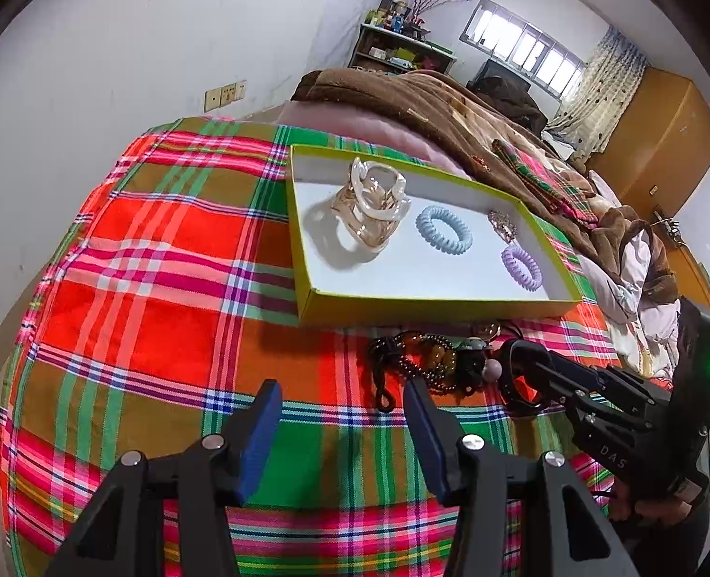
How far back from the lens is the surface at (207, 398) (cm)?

approximately 12 cm

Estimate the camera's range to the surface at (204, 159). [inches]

approximately 9 in

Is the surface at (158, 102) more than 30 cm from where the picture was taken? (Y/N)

Y

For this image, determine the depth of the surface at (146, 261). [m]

approximately 0.14 m

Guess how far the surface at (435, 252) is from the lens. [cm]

approximately 23 cm

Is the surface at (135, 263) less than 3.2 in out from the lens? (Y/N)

N

